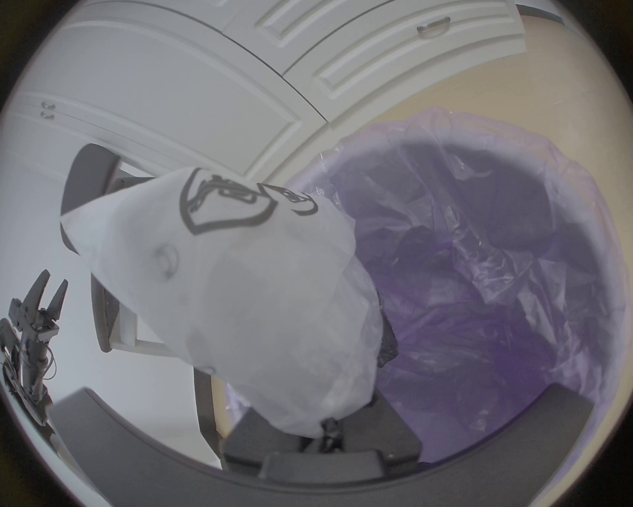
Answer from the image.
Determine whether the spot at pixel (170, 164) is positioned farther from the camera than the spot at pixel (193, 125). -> Yes
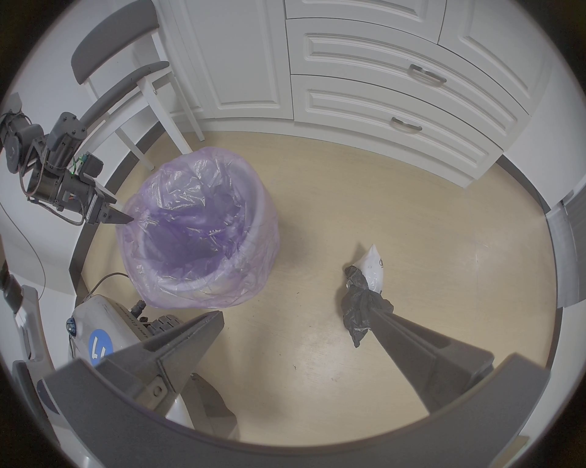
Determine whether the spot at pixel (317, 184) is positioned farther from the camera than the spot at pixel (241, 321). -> Yes
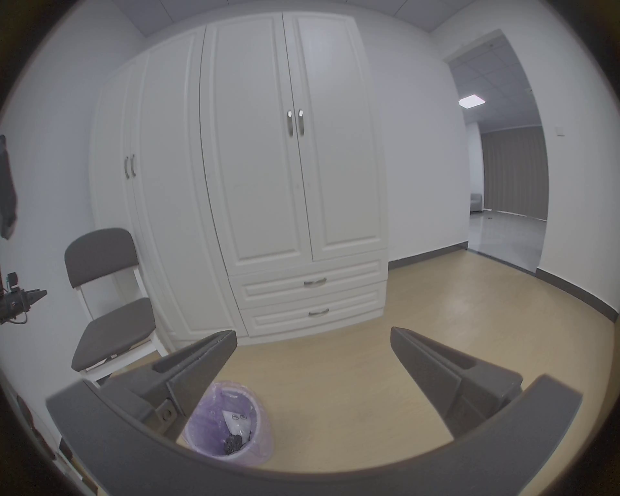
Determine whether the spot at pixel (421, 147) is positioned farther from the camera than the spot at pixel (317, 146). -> Yes
